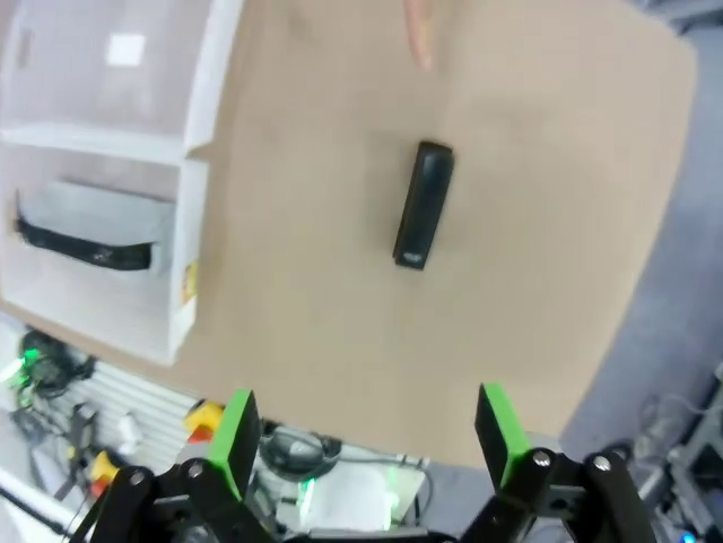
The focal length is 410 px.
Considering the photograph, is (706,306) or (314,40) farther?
(706,306)

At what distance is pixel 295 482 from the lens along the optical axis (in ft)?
2.155

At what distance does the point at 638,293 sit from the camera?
1.289 metres

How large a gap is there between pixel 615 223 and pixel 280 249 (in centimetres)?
36.1

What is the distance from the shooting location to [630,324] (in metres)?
1.332

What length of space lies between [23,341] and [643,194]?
3.492 feet

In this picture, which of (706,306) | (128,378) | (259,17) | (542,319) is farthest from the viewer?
(706,306)

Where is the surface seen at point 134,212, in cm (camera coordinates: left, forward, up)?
(25.7, 40.2, 7.5)

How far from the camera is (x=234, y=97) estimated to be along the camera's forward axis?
0.370m

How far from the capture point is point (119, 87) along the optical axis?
0.364 meters

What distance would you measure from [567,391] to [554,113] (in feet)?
1.071

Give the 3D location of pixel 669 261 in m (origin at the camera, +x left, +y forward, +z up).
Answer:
(-1.135, 1.238, 0.067)

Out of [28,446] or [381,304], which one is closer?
[381,304]

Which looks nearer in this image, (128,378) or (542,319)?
(542,319)

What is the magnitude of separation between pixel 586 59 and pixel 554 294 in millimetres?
253

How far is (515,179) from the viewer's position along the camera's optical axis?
37.9 centimetres

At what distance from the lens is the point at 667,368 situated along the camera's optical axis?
4.546ft

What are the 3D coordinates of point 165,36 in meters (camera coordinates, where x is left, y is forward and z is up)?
(0.213, 0.344, 0.257)

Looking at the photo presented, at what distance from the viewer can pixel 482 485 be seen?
157.1 cm

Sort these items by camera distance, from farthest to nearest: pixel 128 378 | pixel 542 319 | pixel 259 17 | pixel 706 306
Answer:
pixel 706 306 → pixel 128 378 → pixel 542 319 → pixel 259 17

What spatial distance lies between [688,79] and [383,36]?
346 mm

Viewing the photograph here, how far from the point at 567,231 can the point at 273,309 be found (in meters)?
0.328

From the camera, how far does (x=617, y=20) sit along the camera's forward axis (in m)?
0.305
